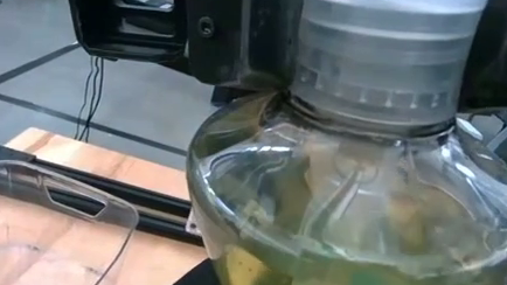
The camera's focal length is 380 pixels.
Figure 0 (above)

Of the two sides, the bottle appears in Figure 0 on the right.
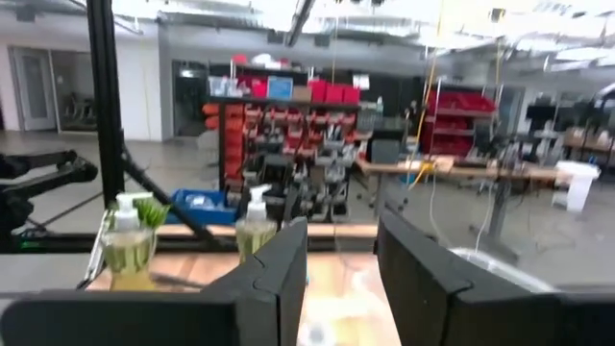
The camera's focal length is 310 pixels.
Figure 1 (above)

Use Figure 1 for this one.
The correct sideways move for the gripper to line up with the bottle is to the left.
